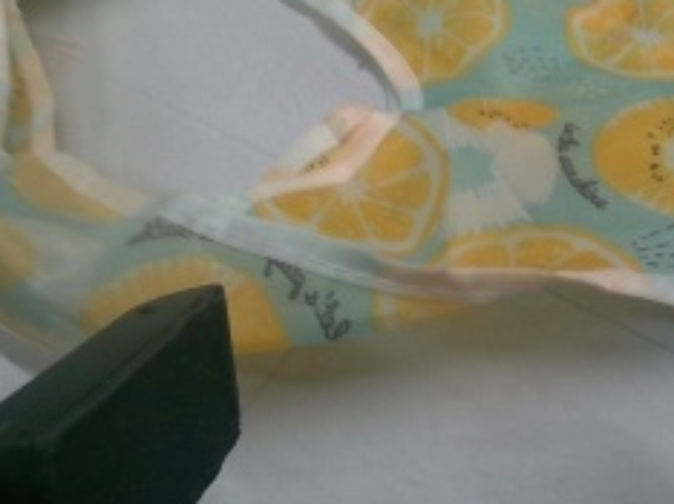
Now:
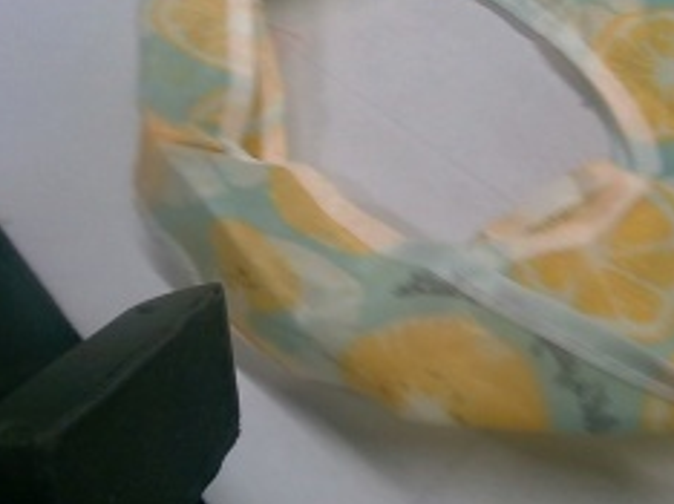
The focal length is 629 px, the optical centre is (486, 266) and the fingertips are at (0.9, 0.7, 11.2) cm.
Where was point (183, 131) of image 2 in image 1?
out of view
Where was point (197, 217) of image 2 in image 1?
out of view
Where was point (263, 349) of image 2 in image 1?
[15, 329]
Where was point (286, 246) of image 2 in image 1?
[27, 223]
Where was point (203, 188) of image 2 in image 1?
out of view
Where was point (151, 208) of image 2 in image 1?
out of view
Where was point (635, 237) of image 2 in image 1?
[389, 168]
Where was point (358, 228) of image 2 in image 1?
[108, 199]
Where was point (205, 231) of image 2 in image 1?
out of view
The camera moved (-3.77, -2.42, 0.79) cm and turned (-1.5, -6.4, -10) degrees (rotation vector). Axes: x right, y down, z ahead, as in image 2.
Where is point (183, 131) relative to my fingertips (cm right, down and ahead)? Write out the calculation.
In image 1: out of view, so can't triangulate
Depth by eye ≈ 16.0 cm
Right of the camera = (x - centre x) × depth / focal length = (183 - 486) × 16.0 / 629 = -7.7 cm
Down from the camera = (y - centre y) × depth / focal length = (131 - 266) × 16.0 / 629 = -3.4 cm
Offset = (right, down, depth) - fingertips = (-7.7, -3.4, 16.0) - (0.9, 0.7, 11.2) = (-8.6, -4.1, 4.8) cm
Between the fingers? no
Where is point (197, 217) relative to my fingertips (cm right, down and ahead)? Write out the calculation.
In image 1: out of view, so can't triangulate
Depth by eye ≈ 14.5 cm
Right of the camera = (x - centre x) × depth / focal length = (197 - 486) × 14.5 / 629 = -6.7 cm
Down from the camera = (y - centre y) × depth / focal length = (217 - 266) × 14.5 / 629 = -1.1 cm
Offset = (right, down, depth) - fingertips = (-6.7, -1.1, 14.5) - (0.9, 0.7, 11.2) = (-7.6, -1.8, 3.3) cm
Between the fingers? no
